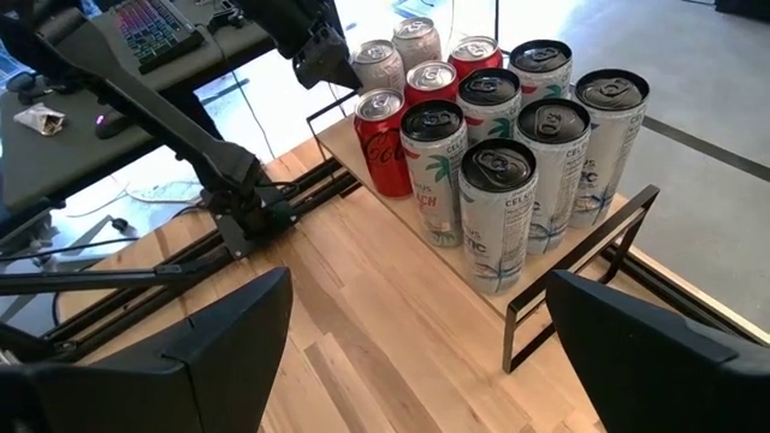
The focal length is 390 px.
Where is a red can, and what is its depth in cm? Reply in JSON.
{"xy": [380, 107], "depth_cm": 41.2}
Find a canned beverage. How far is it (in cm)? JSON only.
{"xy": [434, 130], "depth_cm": 32.4}
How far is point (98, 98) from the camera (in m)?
0.471
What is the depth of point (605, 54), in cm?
224.8
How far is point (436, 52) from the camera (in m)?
0.511
